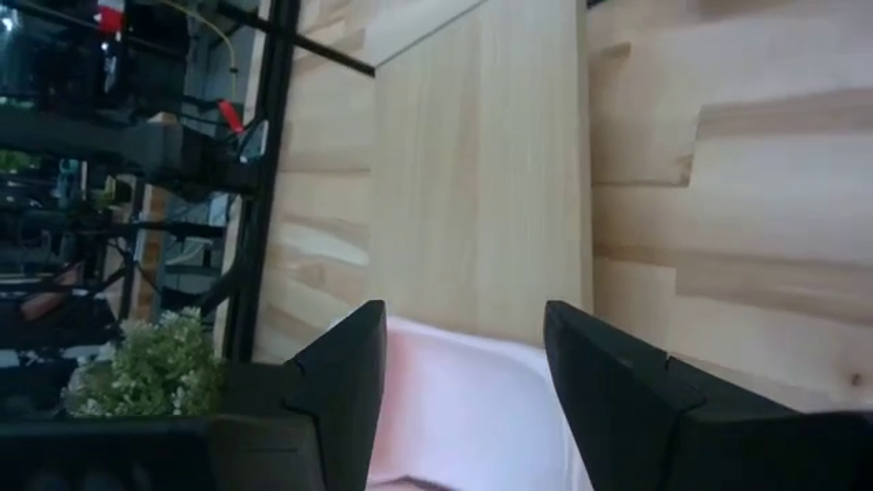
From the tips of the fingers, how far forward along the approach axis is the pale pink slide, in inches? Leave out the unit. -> 3.3
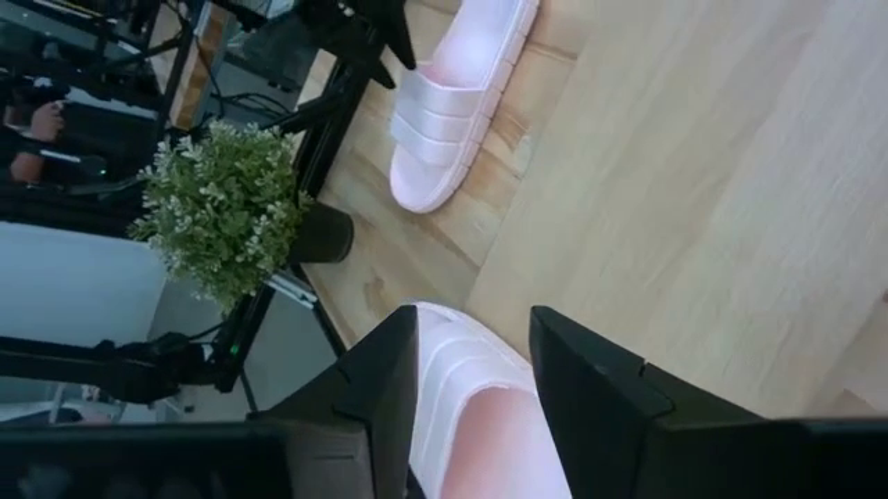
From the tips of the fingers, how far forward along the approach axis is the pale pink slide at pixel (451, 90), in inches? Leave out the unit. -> 11.8
